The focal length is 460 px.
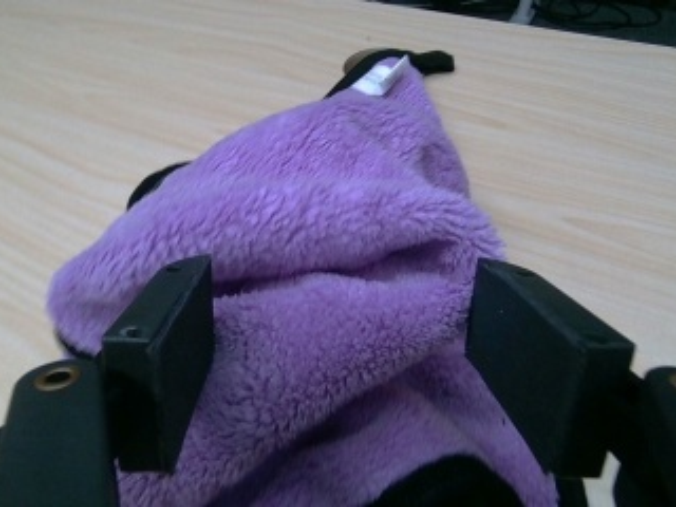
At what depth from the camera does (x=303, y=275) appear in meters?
0.108

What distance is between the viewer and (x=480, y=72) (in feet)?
0.917

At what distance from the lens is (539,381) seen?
0.078m

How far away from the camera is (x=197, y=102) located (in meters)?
0.267

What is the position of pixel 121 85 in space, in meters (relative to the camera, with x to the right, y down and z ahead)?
(-0.138, -0.108, 0.281)

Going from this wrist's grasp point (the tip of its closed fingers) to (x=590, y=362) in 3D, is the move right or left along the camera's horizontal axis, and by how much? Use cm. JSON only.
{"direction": "right", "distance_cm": 3.7}

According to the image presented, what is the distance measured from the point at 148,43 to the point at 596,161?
11.50 inches

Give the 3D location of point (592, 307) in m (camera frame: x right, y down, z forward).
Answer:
(0.094, 0.020, 0.178)

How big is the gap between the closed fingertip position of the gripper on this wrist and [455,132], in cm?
16.1

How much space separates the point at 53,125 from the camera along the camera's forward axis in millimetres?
256

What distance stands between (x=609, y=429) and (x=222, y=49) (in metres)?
0.312

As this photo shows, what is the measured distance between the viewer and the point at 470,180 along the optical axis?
222mm

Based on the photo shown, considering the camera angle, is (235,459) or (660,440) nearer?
(660,440)

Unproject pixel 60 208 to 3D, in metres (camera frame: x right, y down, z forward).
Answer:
(-0.137, -0.022, 0.214)

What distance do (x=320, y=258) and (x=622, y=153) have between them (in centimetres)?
19.5

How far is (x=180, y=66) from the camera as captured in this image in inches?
11.58

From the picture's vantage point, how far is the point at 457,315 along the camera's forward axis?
0.342 feet

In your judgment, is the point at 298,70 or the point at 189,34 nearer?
the point at 298,70

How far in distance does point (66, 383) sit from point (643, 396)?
0.260 ft

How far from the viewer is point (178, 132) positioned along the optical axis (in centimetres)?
25.0

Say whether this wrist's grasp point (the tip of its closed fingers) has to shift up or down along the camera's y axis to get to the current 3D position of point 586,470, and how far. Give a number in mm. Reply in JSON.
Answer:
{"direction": "down", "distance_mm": 26}

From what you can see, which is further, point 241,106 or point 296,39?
point 296,39

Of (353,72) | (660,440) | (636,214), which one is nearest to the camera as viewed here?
(660,440)

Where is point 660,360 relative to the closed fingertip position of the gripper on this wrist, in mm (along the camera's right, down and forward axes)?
(110, 30, 52)

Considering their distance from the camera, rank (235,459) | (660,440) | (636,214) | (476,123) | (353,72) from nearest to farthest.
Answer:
(660,440)
(235,459)
(636,214)
(476,123)
(353,72)

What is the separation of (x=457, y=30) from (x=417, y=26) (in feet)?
0.088
